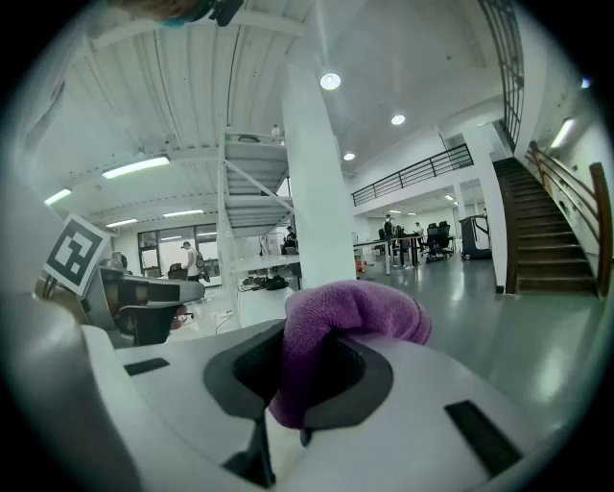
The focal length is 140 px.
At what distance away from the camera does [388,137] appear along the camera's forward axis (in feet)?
12.876

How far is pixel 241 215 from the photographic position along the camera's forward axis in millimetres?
1198

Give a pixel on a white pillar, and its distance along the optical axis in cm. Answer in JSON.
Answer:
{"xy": [318, 191], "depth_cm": 72.1}

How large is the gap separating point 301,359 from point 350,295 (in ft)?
0.175

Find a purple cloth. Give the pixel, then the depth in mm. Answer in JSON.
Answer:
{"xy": [354, 317], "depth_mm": 87}

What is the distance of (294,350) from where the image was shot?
8.1 centimetres

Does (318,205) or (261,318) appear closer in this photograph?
(318,205)

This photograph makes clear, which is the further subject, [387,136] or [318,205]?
[387,136]

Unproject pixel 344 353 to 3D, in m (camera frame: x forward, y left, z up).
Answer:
(0.068, -0.023, -0.058)

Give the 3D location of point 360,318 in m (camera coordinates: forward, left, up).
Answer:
(0.087, -0.038, -0.047)

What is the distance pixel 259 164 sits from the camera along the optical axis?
1.121 m

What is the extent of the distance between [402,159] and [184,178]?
21.598 feet

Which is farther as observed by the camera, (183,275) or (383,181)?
(383,181)

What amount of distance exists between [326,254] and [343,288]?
25.27 inches

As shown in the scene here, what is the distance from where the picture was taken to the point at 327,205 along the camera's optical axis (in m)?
0.739

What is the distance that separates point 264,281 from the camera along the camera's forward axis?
181.5 cm

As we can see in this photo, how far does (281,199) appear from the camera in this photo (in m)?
0.878

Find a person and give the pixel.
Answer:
(192, 257)

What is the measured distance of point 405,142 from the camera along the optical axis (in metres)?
3.833

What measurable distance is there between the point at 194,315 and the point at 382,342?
3413 mm
